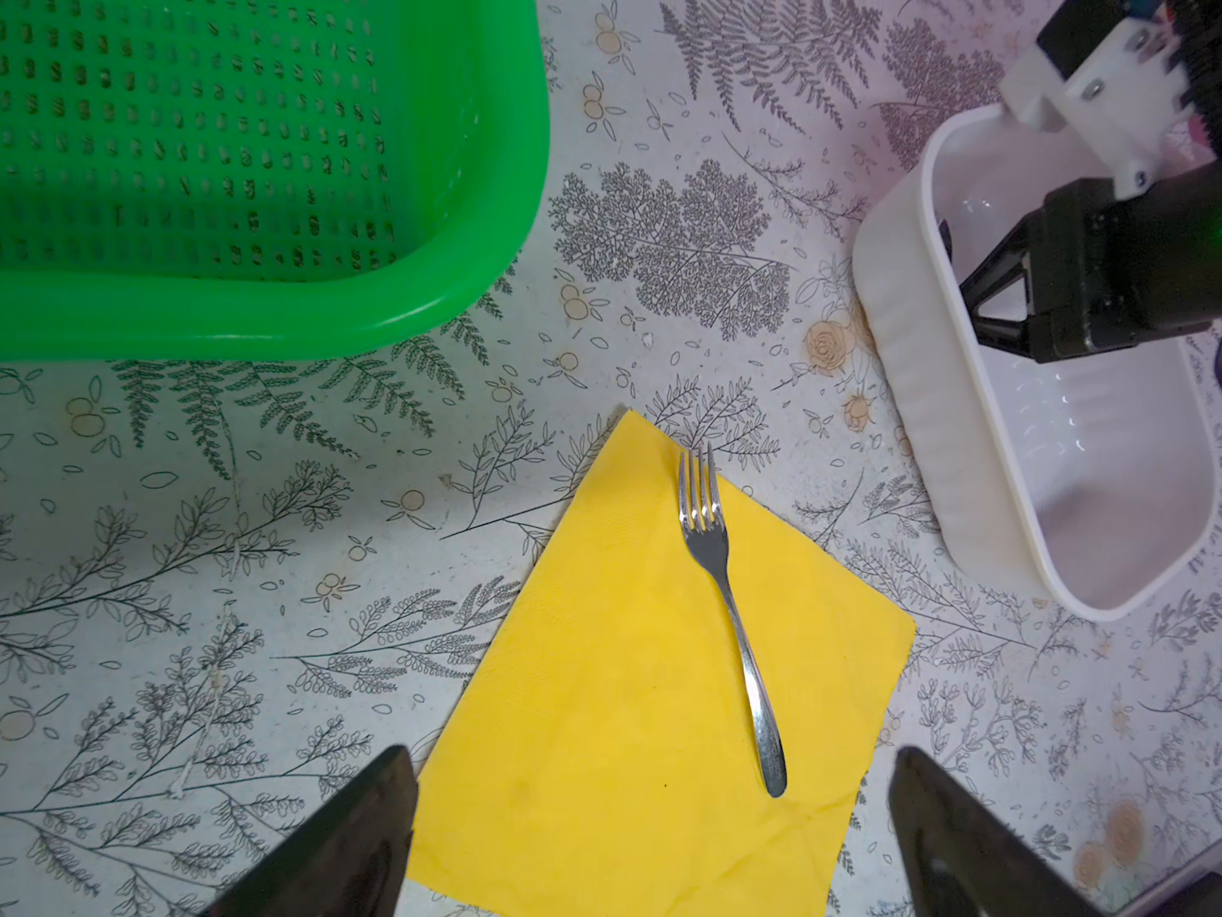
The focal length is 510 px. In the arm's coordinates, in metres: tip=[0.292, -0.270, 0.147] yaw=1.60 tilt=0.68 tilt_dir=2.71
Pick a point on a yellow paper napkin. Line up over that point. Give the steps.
Yellow paper napkin: at (593, 804)
Spot straight below the gripper: (542, 648)
Gap right in the picture ≈ 0.024 m
Gap up in the picture ≈ -0.064 m
Picture right, in the arm's axes = (cos(yaw), sin(yaw)) = (cos(1.60), sin(1.60)) = (-0.029, 1.000)
Picture up, in the arm's axes = (-sin(yaw), cos(yaw)) = (-1.000, -0.029)
Move = gap right × picture right + gap up × picture up = 0.024 × (-0.029, 1.000) + (-0.064) × (-1.000, -0.029) = (0.063, 0.026) m
Goal = tip + move = (0.292, -0.270) + (0.063, 0.026) = (0.355, -0.244) m
Length of the move = √(0.063² + 0.026²) = 0.068 m
Lined up before the move (within 0.02 m)? 0.068 ≥ 0.02, so no
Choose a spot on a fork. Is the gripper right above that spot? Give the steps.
Fork: at (699, 507)
Spot straight below the gripper: (542, 648)
Gap right in the picture ≈ 0.075 m
Gap up in the picture ≈ 0.058 m
Picture right, in the arm's axes = (cos(yaw), sin(yaw)) = (cos(1.60), sin(1.60)) = (-0.029, 1.000)
Picture up, in the arm's axes = (-sin(yaw), cos(yaw)) = (-1.000, -0.029)
Move = gap right × picture right + gap up × picture up = 0.075 × (-0.029, 1.000) + 0.058 × (-1.000, -0.029) = (-0.060, 0.073) m
Goal = tip + move = (0.292, -0.270) + (-0.060, 0.073) = (0.232, -0.197) m
Length of the move = √((-0.060)² + 0.073²) = 0.094 m
Lined up (within 0.02 m)? 0.094 ≥ 0.02, so no
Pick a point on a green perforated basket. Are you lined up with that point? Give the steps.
Green perforated basket: at (251, 179)
Spot straight below the gripper: (542, 648)
Gap right in the picture ≈ -0.115 m
Gap up in the picture ≈ 0.171 m
Picture right, in the arm's axes = (cos(yaw), sin(yaw)) = (cos(1.60), sin(1.60)) = (-0.029, 1.000)
Picture up, in the arm's axes = (-sin(yaw), cos(yaw)) = (-1.000, -0.029)
Move = gap right × picture right + gap up × picture up = -0.115 × (-0.029, 1.000) + 0.171 × (-1.000, -0.029) = (-0.168, -0.120) m
Goal = tip + move = (0.292, -0.270) + (-0.168, -0.120) = (0.124, -0.390) m
Length of the move = √((-0.168)² + (-0.120)²) = 0.206 m
Lined up (within 0.02 m)? 0.206 ≥ 0.02, so no
